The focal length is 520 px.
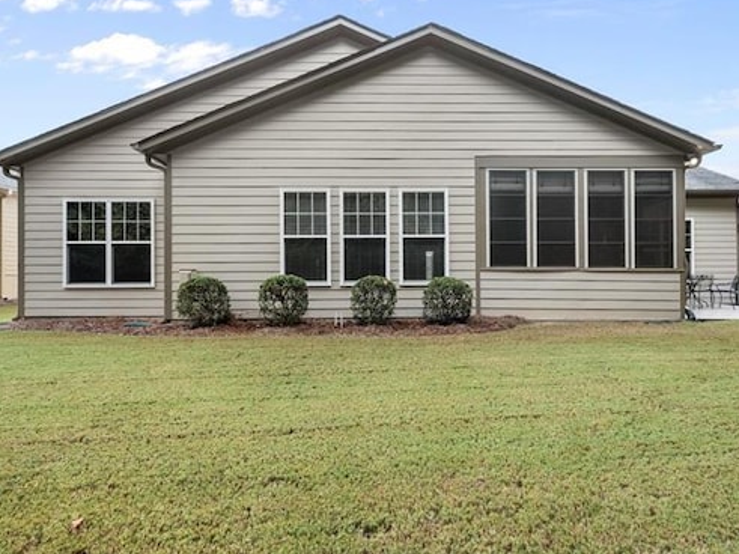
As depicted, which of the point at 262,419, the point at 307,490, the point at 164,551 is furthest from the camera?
the point at 262,419

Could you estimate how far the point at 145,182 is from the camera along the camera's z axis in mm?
11046

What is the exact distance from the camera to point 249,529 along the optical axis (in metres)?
2.57

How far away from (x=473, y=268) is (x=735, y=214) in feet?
31.2

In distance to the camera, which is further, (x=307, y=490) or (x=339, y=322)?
(x=339, y=322)

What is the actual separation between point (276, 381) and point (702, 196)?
45.9 feet

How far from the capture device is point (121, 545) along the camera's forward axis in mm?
2472

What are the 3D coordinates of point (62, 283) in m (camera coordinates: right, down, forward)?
(-6.21, 0.14, 10.80)

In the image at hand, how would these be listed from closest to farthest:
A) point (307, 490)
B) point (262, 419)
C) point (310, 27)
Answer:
point (307, 490), point (262, 419), point (310, 27)

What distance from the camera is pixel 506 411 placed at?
437 centimetres

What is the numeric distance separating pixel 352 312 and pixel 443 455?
638 cm

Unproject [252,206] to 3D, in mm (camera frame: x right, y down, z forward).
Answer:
(-2257, -1351, 10177)

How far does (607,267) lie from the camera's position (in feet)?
32.7

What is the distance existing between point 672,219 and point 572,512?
8.88m

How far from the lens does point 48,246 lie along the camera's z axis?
10.8 metres

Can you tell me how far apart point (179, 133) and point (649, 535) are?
31.6 ft

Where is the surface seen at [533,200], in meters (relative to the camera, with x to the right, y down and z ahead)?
(3.16, -1.46, 9.99)

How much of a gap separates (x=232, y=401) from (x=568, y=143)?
8088 mm

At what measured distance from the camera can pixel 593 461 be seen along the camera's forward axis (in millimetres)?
3287

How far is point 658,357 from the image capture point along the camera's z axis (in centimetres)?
657

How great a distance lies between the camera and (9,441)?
378 cm

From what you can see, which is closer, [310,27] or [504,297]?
[504,297]

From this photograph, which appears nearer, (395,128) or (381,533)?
(381,533)
